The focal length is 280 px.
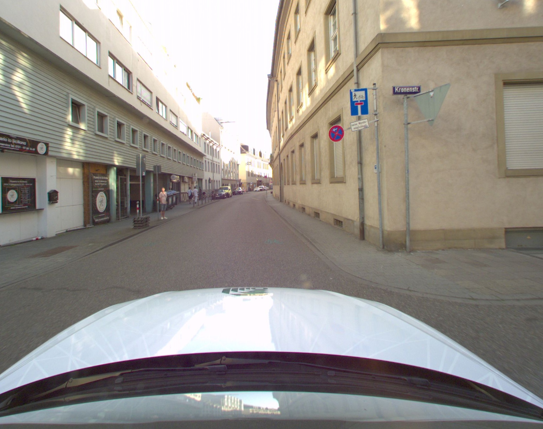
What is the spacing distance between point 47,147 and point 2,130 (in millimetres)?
1813

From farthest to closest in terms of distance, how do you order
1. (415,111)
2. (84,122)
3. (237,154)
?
(237,154), (84,122), (415,111)

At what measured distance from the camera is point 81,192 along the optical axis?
39.0 ft

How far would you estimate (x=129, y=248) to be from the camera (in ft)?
24.4

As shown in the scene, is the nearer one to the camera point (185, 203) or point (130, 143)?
point (130, 143)

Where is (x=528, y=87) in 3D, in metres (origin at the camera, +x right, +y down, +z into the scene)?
(6.09, -3.04, 7.13)

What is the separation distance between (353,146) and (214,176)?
44043 mm

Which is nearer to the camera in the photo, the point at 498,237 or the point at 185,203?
the point at 498,237

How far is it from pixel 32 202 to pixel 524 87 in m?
14.9

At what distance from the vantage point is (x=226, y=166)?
62.1 meters

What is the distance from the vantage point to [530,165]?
7.32 m

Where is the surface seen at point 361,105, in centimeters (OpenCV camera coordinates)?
(208, -255, 662)

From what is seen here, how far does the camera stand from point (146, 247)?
24.7 feet

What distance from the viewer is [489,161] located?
7033 millimetres

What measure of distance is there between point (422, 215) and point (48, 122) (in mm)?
11928

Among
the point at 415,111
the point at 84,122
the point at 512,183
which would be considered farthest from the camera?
the point at 84,122

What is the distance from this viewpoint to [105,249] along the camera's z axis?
7.39 meters

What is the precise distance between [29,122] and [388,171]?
35.3ft

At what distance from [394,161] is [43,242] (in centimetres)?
1083

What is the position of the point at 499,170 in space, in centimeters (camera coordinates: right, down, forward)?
(521, -106, 704)

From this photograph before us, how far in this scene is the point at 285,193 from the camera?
80.8 ft

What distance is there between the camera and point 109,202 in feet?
45.7

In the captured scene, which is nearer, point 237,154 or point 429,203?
point 429,203
